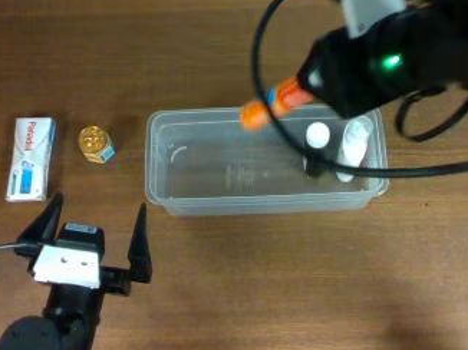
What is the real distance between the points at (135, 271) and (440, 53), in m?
0.44
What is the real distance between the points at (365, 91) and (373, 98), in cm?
1.0
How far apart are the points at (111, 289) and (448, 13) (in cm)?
48.3
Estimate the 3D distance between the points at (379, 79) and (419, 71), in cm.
3.5
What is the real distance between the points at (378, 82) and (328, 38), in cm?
5.1
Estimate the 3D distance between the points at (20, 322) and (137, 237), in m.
0.15
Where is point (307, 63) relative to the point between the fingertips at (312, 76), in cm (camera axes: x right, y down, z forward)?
-0.6, -0.8, -3.3
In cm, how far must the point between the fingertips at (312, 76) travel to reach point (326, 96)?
5.2
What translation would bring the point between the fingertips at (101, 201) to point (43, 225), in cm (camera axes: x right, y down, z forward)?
-5.3, 2.2, -4.0
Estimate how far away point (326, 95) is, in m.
0.54
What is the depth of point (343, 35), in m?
0.49
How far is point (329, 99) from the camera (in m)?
0.54
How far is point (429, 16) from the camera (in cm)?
43.6
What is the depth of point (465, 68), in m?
0.37
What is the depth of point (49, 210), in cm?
73.6
